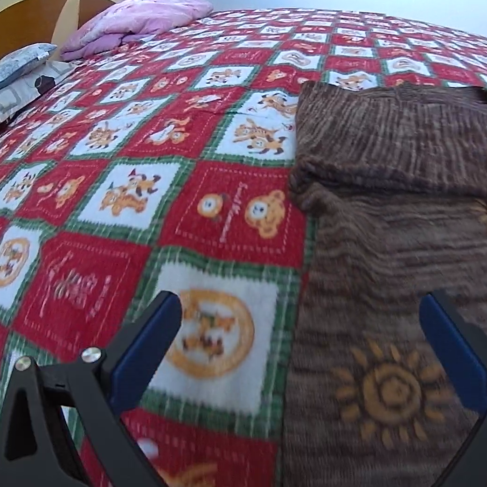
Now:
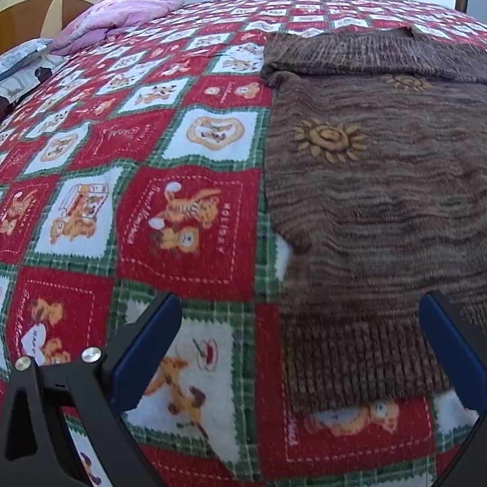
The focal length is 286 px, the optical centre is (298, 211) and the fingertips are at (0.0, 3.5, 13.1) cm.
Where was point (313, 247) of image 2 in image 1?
out of view
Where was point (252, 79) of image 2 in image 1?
[275, 180]
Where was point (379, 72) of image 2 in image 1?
[467, 193]
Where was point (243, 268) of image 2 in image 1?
out of view
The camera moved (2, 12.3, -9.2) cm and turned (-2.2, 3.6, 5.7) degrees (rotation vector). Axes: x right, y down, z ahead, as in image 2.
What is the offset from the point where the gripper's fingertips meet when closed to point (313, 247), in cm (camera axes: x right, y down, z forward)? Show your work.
In image 1: out of view, so can't triangulate
Depth by eye: about 14.1 cm
Right of the camera = (x - centre x) * depth / focal length = (313 - 298) * 14.1 / 286 = 0.7 cm
Down from the camera = (y - centre y) * depth / focal length = (247 - 211) * 14.1 / 286 = 1.8 cm
From the fingertips = (right, down, depth) - fingertips = (0.7, 1.8, 14.1) - (0.0, 3.5, 13.1) = (0.7, -1.7, 1.0) cm
Between the fingers? maybe
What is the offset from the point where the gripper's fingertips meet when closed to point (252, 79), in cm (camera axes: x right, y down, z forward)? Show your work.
In image 1: (275, 180)
Lens distortion: too large to triangulate
Depth by eye: about 29.8 cm
Right of the camera: about -5.3 cm
Down from the camera: about -15.0 cm
From the fingertips = (right, down, depth) - fingertips = (-5.3, -15.0, 29.8) - (0.0, 3.5, 13.1) = (-5.3, -18.5, 16.7) cm
Between the fingers? no
